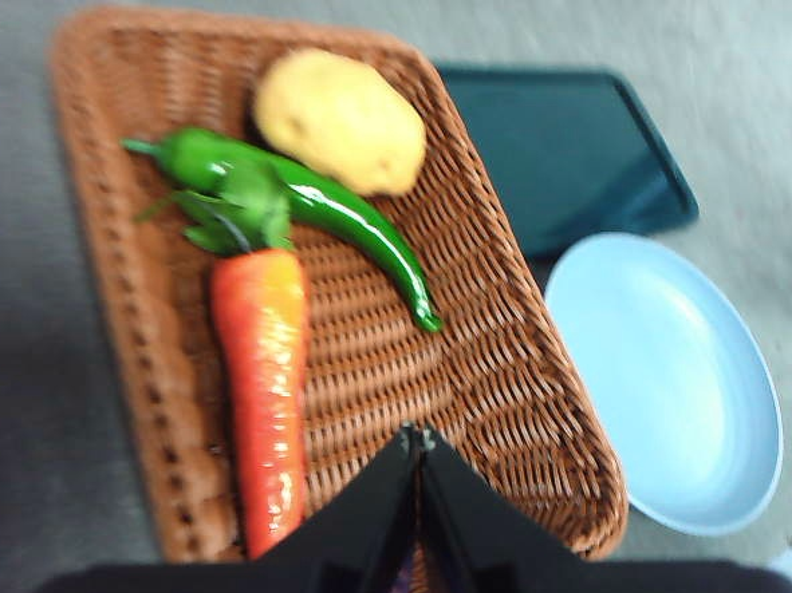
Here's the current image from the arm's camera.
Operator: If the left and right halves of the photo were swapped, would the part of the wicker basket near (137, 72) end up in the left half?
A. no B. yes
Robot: A
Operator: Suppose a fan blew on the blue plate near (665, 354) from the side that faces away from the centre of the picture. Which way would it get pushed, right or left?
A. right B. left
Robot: B
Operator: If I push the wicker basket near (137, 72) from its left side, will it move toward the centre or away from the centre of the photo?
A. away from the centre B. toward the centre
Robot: B
